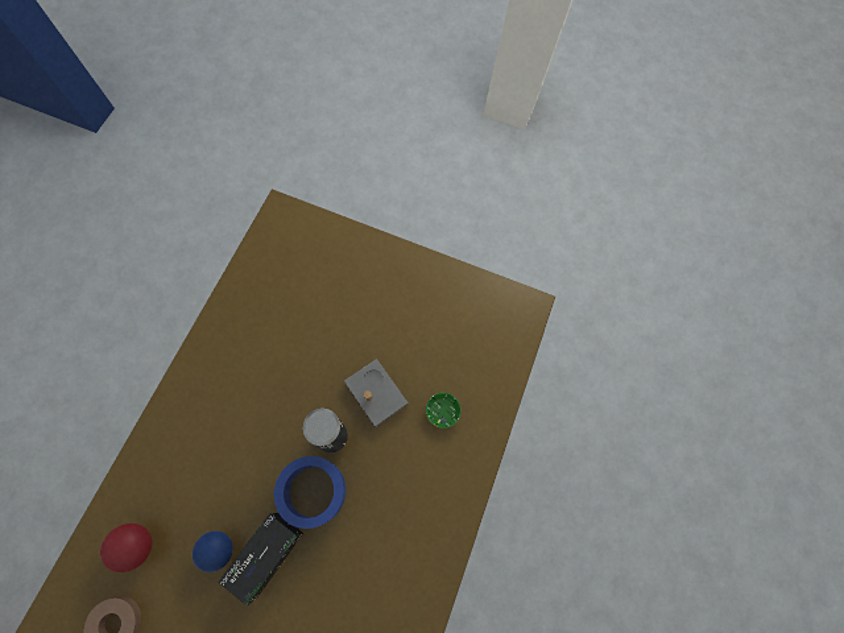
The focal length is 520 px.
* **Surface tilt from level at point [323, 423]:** 0 degrees
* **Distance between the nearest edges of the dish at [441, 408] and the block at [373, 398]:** 0.03 metres
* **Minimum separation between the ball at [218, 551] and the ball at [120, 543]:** 0.06 metres
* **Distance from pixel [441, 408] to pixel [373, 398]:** 0.12 metres
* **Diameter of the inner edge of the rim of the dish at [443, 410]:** 0.06 metres
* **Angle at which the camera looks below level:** 71 degrees
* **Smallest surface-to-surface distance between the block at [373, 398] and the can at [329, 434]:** 0.04 metres
